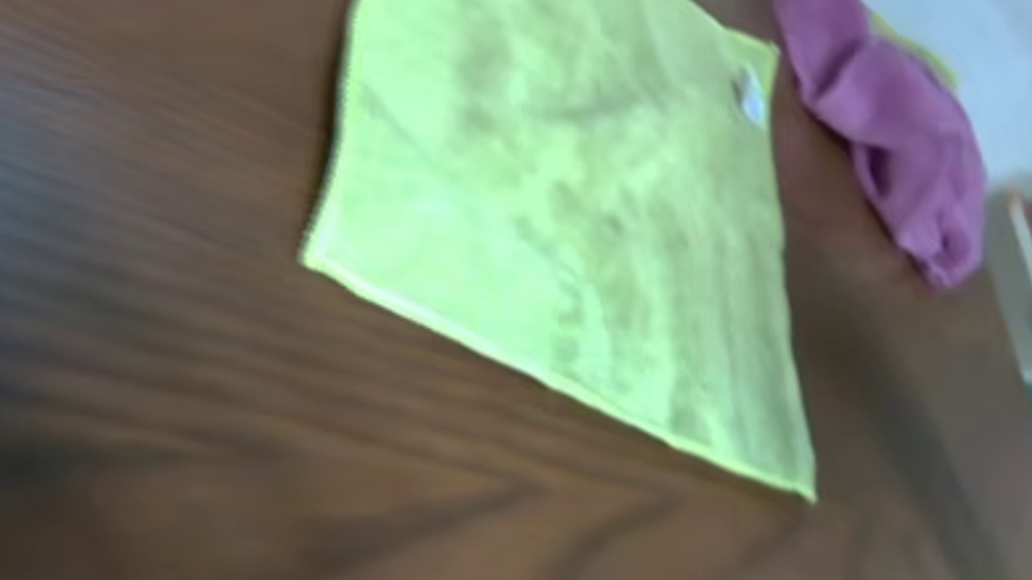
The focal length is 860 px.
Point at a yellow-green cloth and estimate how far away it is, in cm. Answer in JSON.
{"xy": [551, 215], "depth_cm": 33.7}
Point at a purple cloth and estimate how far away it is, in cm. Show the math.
Pixel: (874, 94)
Edges: (841, 135), (932, 76)
Span in the image = √((932 - 841)² + (135 - 76)²) = 108 px
Actual span ≈ 8.0 cm
Distance from the camera = focal length × actual span / span in the image = 860 × 8.0 / 108 = 63.7 cm
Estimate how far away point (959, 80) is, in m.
1.060
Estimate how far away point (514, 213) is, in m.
0.320
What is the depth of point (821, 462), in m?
0.463
